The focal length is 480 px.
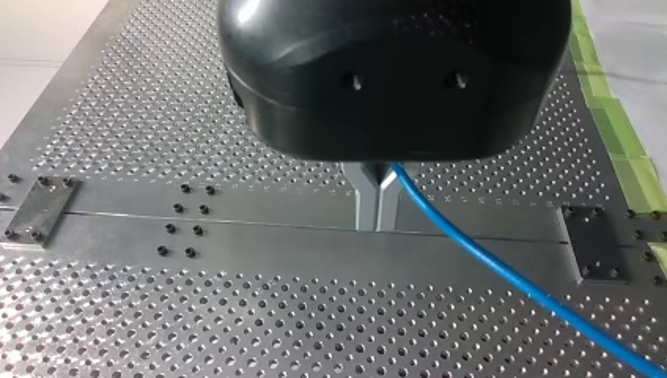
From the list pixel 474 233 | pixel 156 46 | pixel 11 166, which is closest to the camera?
pixel 474 233

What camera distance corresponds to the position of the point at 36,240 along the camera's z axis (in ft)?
1.715

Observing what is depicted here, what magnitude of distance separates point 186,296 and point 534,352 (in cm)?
34.5

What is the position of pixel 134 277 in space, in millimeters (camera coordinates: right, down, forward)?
(-213, 77, 500)

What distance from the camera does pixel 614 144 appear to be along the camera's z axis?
63.9cm

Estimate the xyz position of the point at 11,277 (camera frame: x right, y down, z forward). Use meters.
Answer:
(-0.341, 0.077, 0.498)

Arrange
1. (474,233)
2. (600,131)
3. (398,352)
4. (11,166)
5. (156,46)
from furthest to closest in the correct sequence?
(156,46)
(600,131)
(11,166)
(474,233)
(398,352)

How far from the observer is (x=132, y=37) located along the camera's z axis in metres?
0.785

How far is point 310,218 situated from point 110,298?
22.4 centimetres

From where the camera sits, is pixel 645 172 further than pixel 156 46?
No

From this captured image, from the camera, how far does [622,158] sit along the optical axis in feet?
2.040

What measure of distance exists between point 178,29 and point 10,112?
0.286 metres

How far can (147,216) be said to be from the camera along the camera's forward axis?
552 mm

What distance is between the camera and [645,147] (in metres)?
0.637

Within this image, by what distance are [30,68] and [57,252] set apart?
1.237 feet

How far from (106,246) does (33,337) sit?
11.2 centimetres

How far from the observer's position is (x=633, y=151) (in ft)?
2.065

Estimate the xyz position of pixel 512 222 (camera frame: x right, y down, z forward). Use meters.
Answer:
(0.200, 0.022, 0.553)

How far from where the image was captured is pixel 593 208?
561mm

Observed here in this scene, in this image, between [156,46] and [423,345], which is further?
[156,46]

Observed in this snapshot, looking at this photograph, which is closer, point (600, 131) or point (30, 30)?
point (600, 131)

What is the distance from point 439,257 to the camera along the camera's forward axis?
52.2 cm

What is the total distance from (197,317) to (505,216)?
35.9 centimetres
